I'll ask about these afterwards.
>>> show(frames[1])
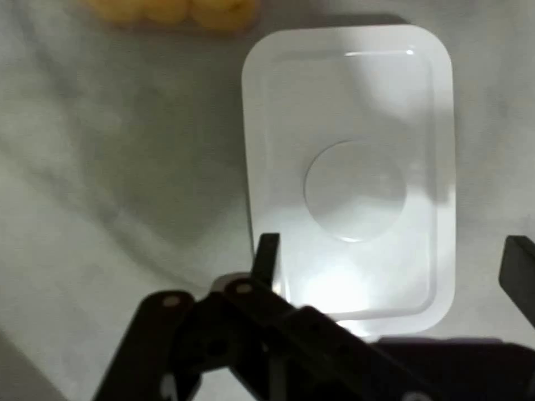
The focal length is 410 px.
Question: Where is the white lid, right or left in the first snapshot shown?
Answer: right

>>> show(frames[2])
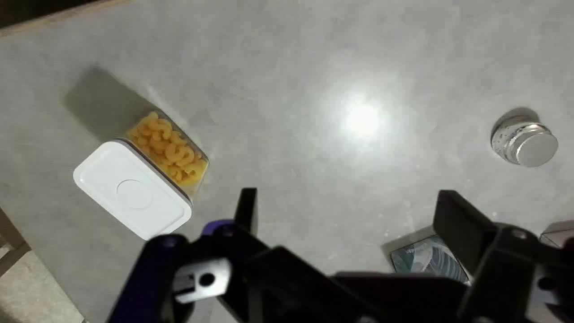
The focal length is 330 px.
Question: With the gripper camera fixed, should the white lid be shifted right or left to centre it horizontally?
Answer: right

